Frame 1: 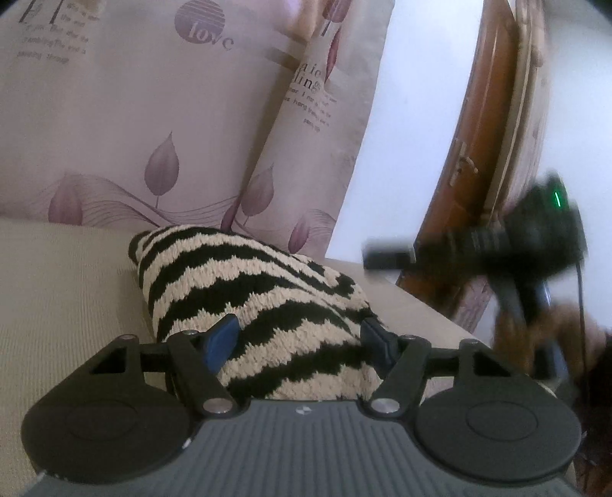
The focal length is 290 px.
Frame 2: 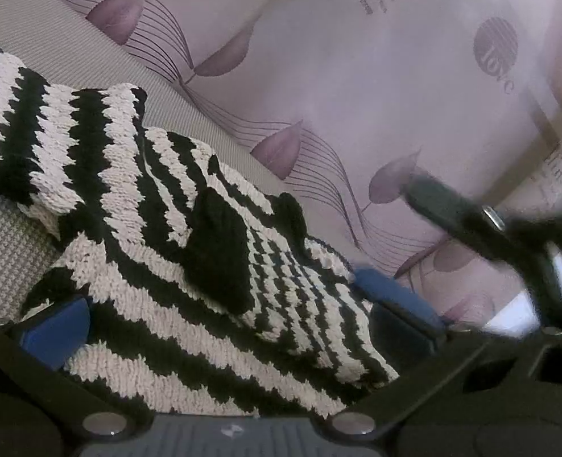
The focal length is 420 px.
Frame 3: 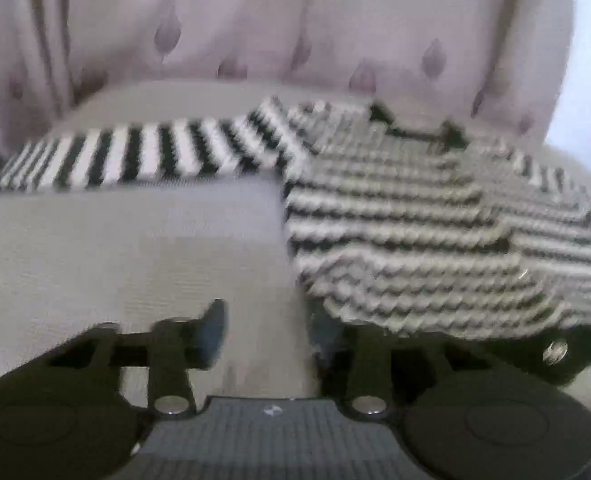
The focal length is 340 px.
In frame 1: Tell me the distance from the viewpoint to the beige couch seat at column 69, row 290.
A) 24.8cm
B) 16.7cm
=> B)
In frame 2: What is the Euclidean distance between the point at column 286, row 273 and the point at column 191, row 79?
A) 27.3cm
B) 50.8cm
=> A)
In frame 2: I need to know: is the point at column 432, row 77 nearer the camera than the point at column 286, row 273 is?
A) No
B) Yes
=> A)
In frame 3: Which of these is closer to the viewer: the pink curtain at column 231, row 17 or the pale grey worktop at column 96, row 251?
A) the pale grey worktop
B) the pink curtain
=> A)
